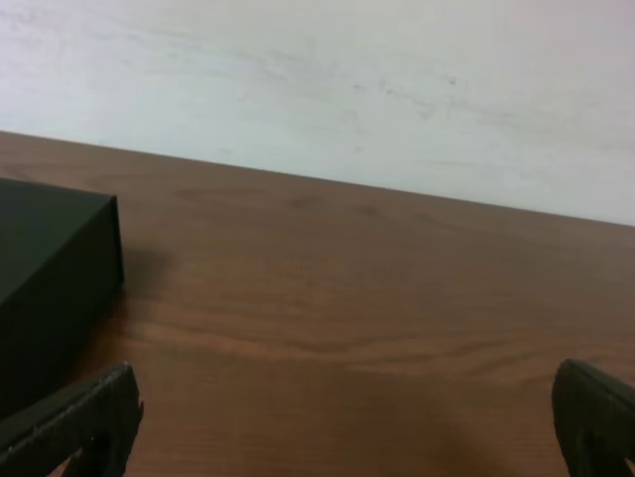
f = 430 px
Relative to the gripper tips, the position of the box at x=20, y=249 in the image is higher.
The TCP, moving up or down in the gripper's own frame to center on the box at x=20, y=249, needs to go 1.6 inches down.
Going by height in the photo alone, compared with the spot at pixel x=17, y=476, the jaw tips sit higher.
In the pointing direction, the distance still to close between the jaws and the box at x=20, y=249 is 5.9 inches.
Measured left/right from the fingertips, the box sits 7.4 inches left.
